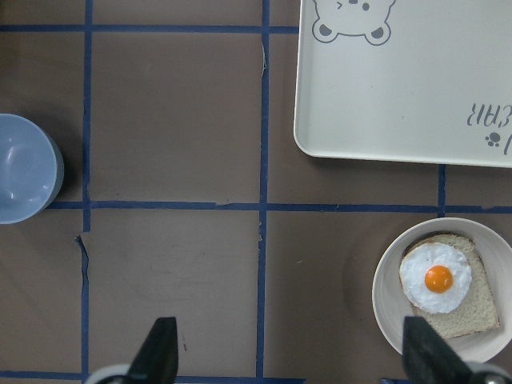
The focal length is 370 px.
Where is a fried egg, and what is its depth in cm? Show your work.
Location: (434, 270)
Edges: (403, 260), (466, 292)
Span in pixels = √((466 − 403)² + (292 − 260)²) = 71 px
Real span ≈ 9.0 cm
Distance from the camera = focal length × real span ÷ span in pixels = 370 × 9.0 ÷ 71 = 46.9 cm
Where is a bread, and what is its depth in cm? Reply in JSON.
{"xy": [475, 315], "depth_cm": 48.2}
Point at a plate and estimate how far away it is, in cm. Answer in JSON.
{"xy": [478, 347], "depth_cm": 48.5}
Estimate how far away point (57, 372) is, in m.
0.51
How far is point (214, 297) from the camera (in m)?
0.51
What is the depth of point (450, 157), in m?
0.50
